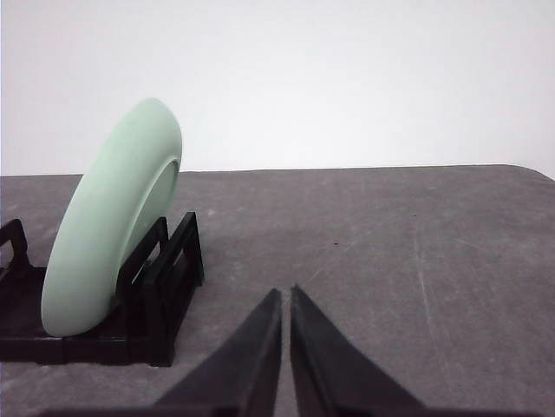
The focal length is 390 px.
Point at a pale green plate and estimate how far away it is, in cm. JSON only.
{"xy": [124, 191], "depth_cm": 24.6}
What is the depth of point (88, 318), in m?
0.271
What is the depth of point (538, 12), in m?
0.629
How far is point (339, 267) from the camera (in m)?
0.423
